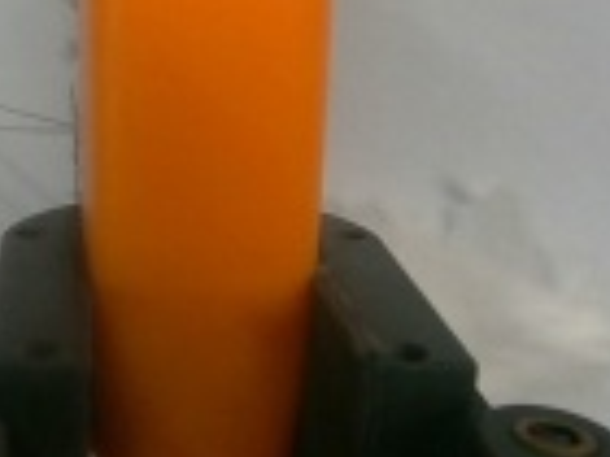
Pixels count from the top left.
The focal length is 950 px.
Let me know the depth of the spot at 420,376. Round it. In camera coordinates, the spot at 420,376 has a depth of 3 inches.
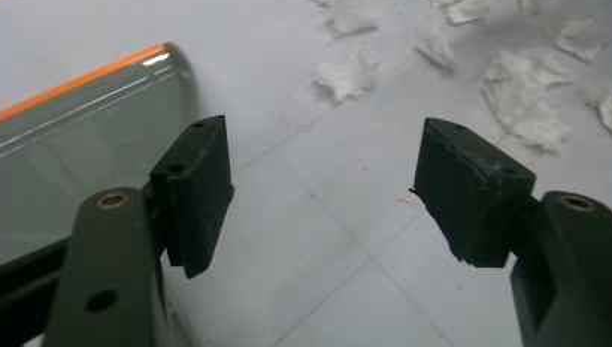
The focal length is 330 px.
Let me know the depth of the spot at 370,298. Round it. In camera coordinates, the spot at 370,298 has a depth of 7 inches.
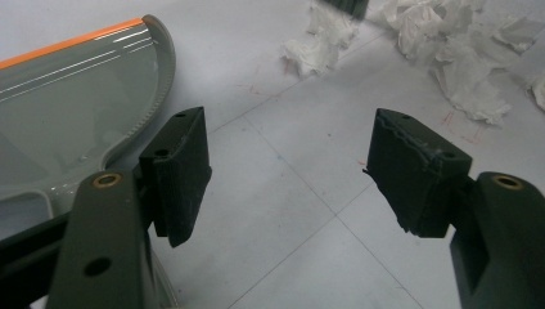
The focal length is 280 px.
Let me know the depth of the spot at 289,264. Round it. In camera coordinates, the spot at 289,264 has a depth of 6 inches.
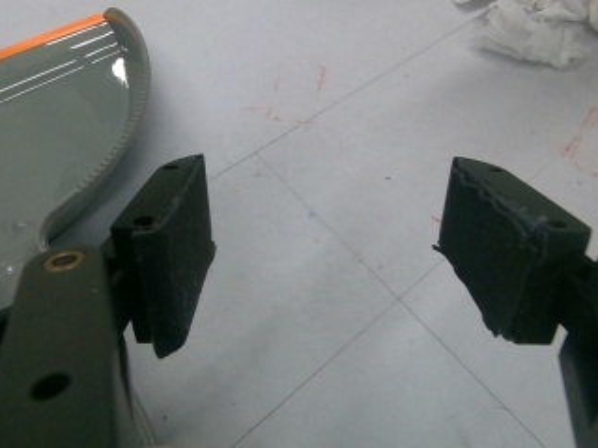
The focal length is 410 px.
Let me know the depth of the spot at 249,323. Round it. In camera coordinates, the spot at 249,323 has a depth of 6 inches.
